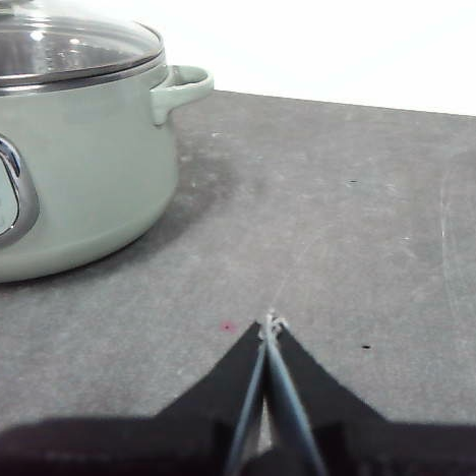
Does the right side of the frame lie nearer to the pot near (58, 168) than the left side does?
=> no
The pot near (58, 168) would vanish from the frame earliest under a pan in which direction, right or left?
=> right
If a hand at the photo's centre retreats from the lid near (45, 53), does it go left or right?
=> right
